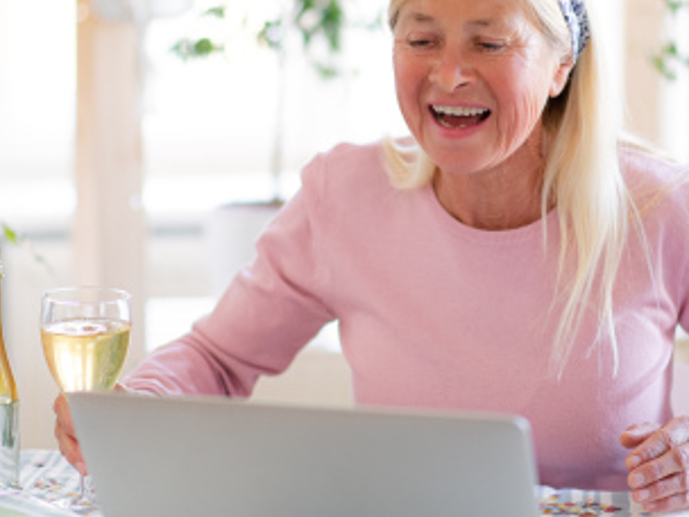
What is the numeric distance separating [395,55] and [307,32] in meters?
1.40

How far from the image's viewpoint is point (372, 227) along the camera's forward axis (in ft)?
6.40

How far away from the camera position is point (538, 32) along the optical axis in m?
1.80

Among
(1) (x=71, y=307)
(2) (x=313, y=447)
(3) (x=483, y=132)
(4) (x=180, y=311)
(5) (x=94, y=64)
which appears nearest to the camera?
(2) (x=313, y=447)

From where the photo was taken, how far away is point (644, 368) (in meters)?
1.87

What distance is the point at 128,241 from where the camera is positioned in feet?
10.00

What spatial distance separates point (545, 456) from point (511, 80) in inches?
15.7

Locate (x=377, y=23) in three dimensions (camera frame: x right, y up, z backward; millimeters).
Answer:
(62, 442, -3242)

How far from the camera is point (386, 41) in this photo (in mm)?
3550

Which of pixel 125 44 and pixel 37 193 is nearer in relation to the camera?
pixel 125 44

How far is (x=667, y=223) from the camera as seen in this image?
1.87 metres

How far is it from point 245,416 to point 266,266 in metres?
0.81

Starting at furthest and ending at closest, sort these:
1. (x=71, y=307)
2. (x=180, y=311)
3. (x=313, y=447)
(x=180, y=311) > (x=71, y=307) > (x=313, y=447)

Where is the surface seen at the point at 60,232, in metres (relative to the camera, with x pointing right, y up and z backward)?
(-0.62, 0.06, -3.79)

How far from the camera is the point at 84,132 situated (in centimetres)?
306

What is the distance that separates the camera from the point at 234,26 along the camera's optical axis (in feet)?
11.6

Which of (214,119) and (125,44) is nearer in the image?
(125,44)

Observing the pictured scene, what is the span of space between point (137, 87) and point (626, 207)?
1.34 meters

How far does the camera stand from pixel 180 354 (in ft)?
6.24

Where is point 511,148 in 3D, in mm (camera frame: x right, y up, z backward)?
(172, 114, -1782)

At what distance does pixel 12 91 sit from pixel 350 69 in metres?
0.82

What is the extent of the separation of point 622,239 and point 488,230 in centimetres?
15

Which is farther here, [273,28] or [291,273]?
[273,28]
